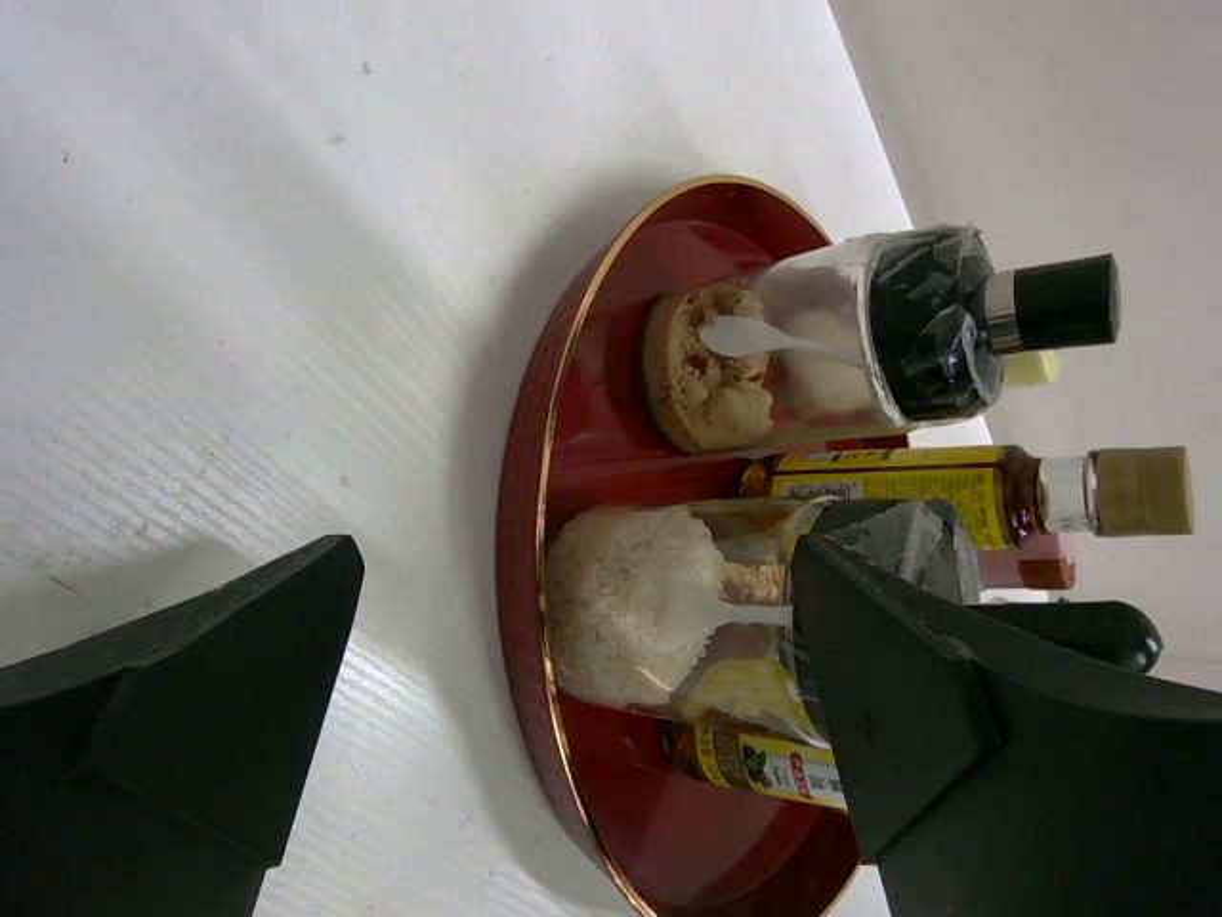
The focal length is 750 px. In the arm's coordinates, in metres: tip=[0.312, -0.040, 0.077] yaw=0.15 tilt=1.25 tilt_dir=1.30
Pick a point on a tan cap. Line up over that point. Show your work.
Tan cap: pixel (1142, 482)
Spot straight below the gripper: (382, 560)
Offset right in the picture: about 0.168 m
Offset up in the picture: about 0.024 m
Picture right, in the arm's axes = (cos(yaw), sin(yaw)) = (cos(0.15), sin(0.15)) = (0.989, 0.149)
Picture up, in the arm's axes = (-sin(yaw), cos(yaw)) = (-0.149, 0.989)
Move = offset right * picture right + offset up * picture up = 0.168 * (0.989, 0.149) + 0.024 * (-0.149, 0.989) = (0.163, 0.049) m
New position = tip + move = (0.312, -0.040) + (0.163, 0.049) = (0.475, 0.009) m
Distance to move = sqrt(0.163^2 + 0.049^2) = 0.170 m
Lined up to begin with (within 0.02 m)? 0.170 >= 0.02, so no
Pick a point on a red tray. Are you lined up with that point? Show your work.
Red tray: pixel (684, 845)
Spot straight below the gripper: (382, 560)
Offset right in the picture: about 0.132 m
Offset up in the picture: about -0.101 m
Picture right, in the arm's axes = (cos(yaw), sin(yaw)) = (cos(0.15), sin(0.15)) = (0.989, 0.149)
Picture up, in the arm's axes = (-sin(yaw), cos(yaw)) = (-0.149, 0.989)
Move = offset right * picture right + offset up * picture up = 0.132 * (0.989, 0.149) + (-0.101) * (-0.149, 0.989) = (0.146, -0.080) m
New position = tip + move = (0.312, -0.040) + (0.146, -0.080) = (0.458, -0.120) m
Distance to move = sqrt(0.146^2 + (-0.080)^2) = 0.166 m
Lined up (within 0.02 m)? 0.166 >= 0.02, so no
